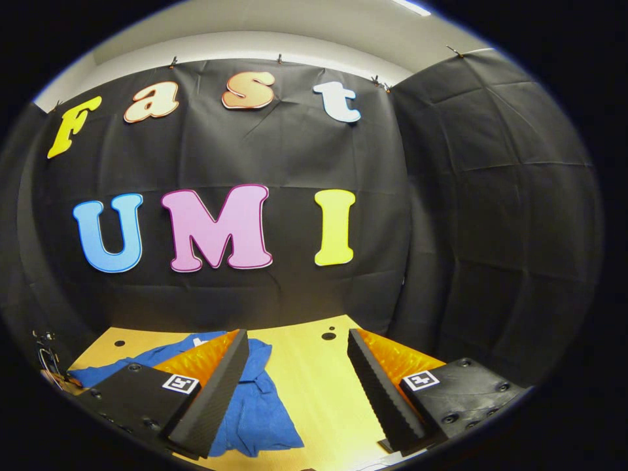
**How far does the camera sit from the surface at x=136, y=252? No need to be exact. Reply in plain English.**
From where the picture was taken, the surface at x=136, y=252 is about 21 inches away.

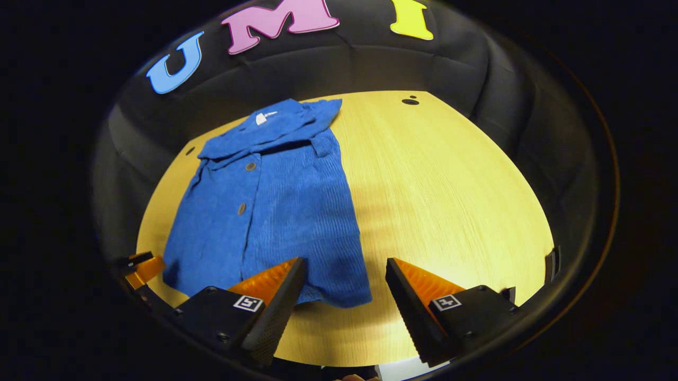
**How far does the camera sit from the surface at x=373, y=236? No need to be exact. Reply in plain English.**
From where the picture was taken, the surface at x=373, y=236 is about 8 inches away.

